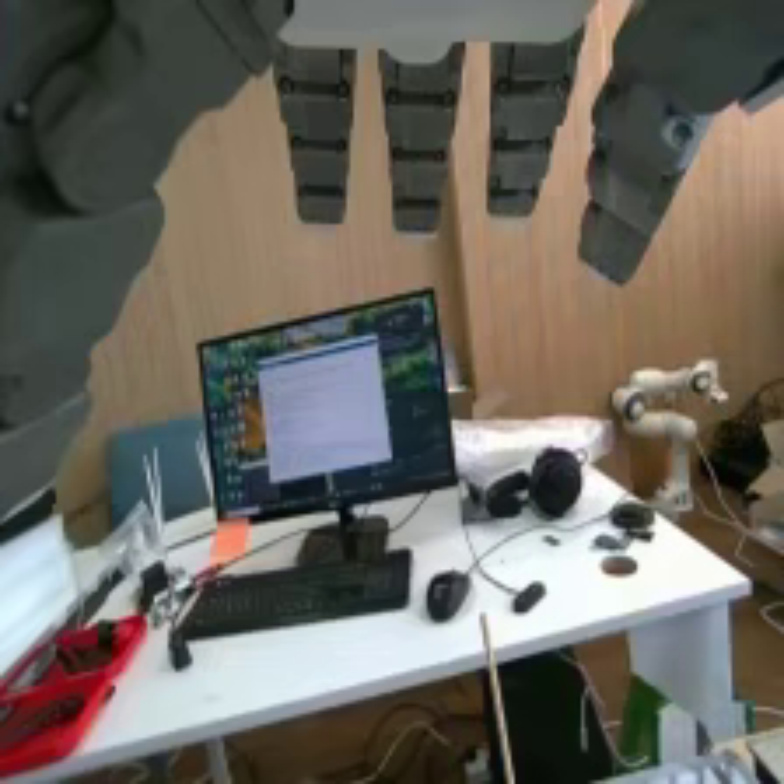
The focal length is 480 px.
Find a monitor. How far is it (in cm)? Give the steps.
Position in the image: (327, 411)
Edges: (209, 425), (445, 395)
Apparent span = sqrt((445 - 209)**2 + (425 - 395)**2) = 238 px
True span ~ 53.5 cm
Distance from the camera = focal length * true span / apparent span = 480 * 53.5 / 238 = 107.9 cm
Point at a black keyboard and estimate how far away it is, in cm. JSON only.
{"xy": [299, 596], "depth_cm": 90.9}
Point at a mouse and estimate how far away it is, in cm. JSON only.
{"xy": [449, 596], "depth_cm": 79.1}
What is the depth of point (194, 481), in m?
2.410
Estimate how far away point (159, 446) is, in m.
2.482
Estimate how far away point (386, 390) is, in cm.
104.6
